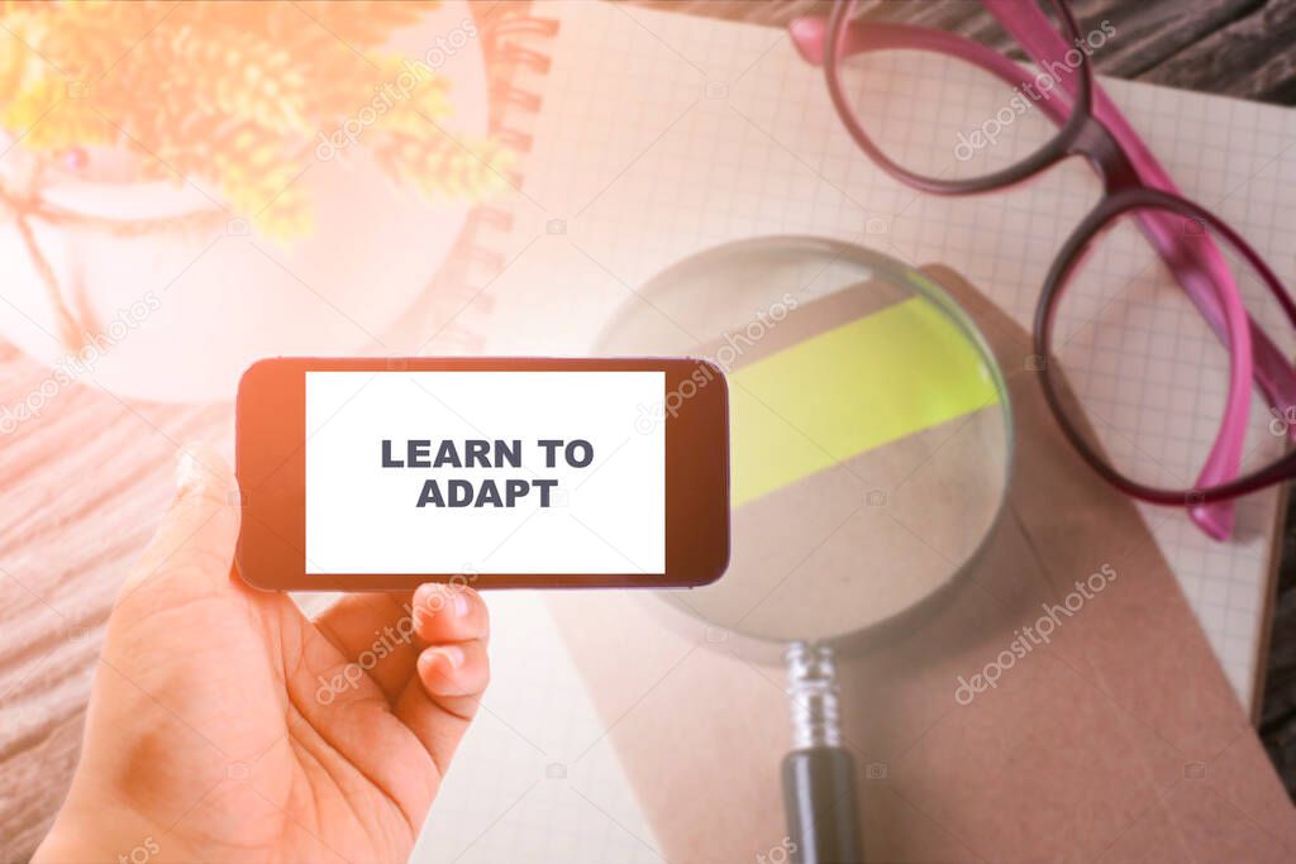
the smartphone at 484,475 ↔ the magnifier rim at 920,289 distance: 122mm
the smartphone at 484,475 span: 113mm
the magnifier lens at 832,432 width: 101mm
